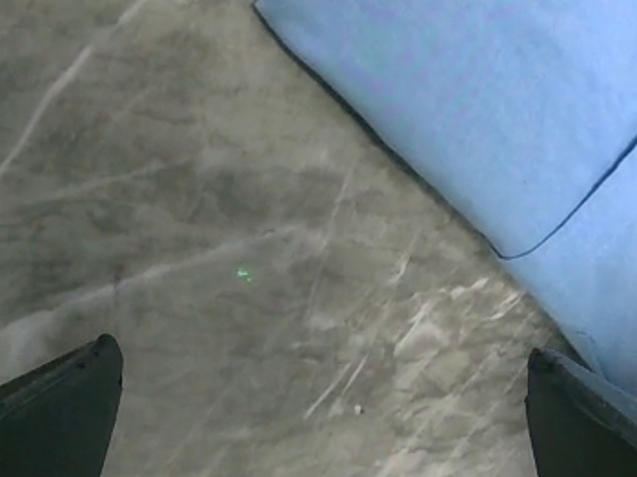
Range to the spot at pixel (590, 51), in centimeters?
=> 22.4 centimeters
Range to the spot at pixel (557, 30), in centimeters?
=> 21.6 centimeters
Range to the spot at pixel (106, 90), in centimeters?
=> 17.6 centimeters
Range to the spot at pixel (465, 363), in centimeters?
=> 28.1 centimeters
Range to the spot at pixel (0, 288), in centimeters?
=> 17.8 centimeters
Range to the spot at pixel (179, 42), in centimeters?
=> 18.1 centimeters
